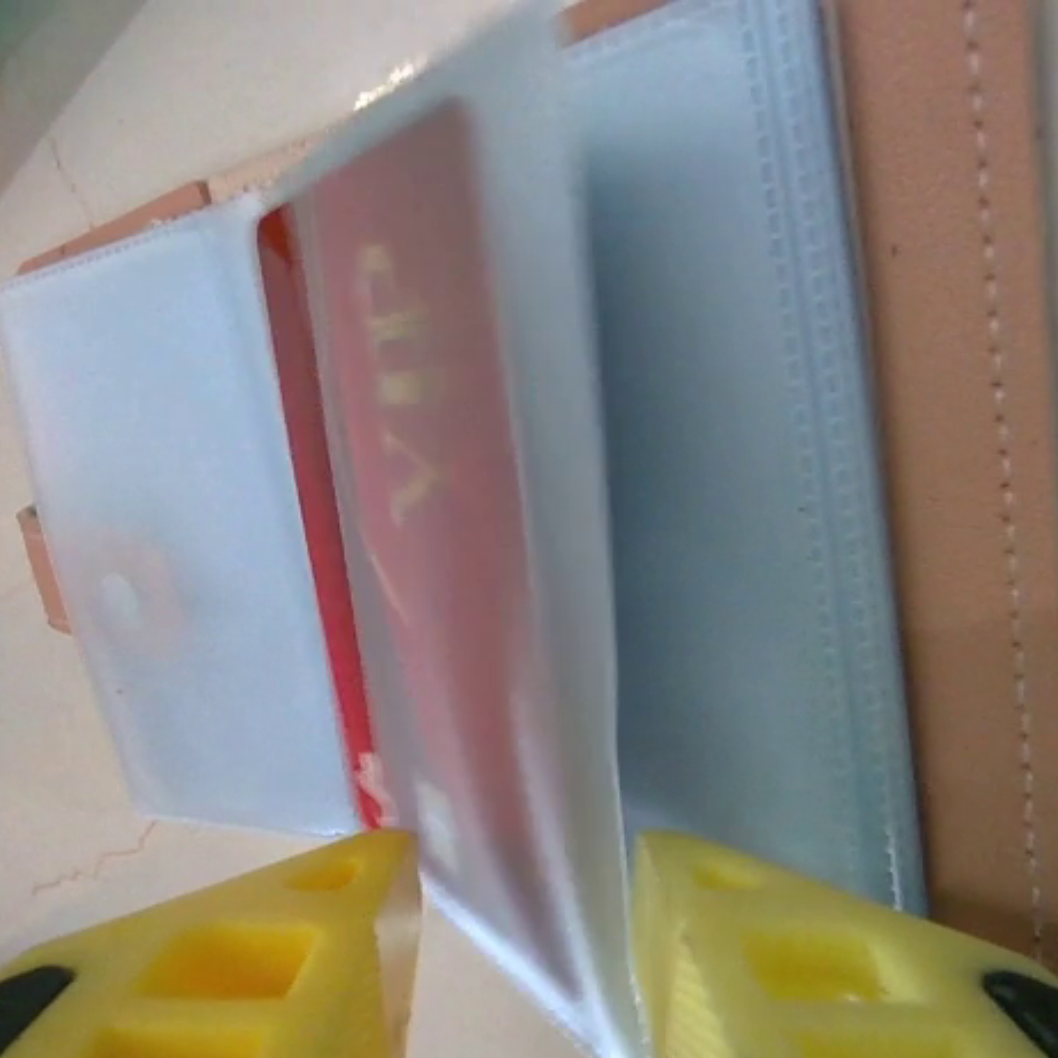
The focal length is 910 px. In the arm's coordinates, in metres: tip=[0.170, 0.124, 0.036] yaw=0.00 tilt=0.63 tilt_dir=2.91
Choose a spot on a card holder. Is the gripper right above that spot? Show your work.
Card holder: pixel (953, 460)
Going straight down, the gripper lands at: (620, 786)
Error right in the image ≈ 0.030 m
Error up in the image ≈ 0.043 m
Image right, in the arm's axes = (cos(yaw), sin(yaw)) = (cos(0.00), sin(0.00)) = (1.000, 0.000)
Image up, in the arm's axes = (-sin(yaw), cos(yaw)) = (0.000, 1.000)
Move = error right × image right + error up × image up = 0.030 × (1.000, 0.000) + 0.043 × (0.000, 1.000) = (0.030, 0.043) m
Goal = tip + move = (0.170, 0.124) + (0.030, 0.043) = (0.200, 0.167) m
Distance to move = √(0.030² + 0.043²) = 0.052 m
Lined up (within 0.02 m)? 0.052 ≥ 0.02, so no
